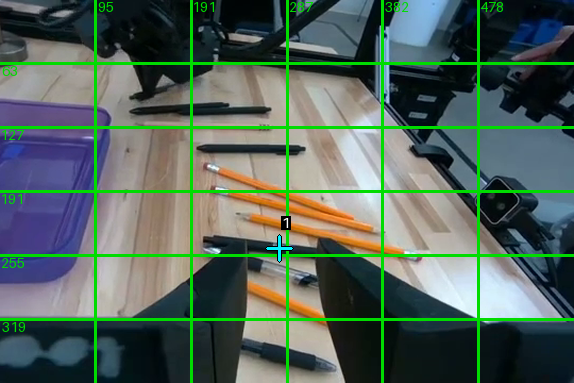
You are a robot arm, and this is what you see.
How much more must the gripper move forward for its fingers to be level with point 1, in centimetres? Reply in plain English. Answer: Around 18.4 cm to go.
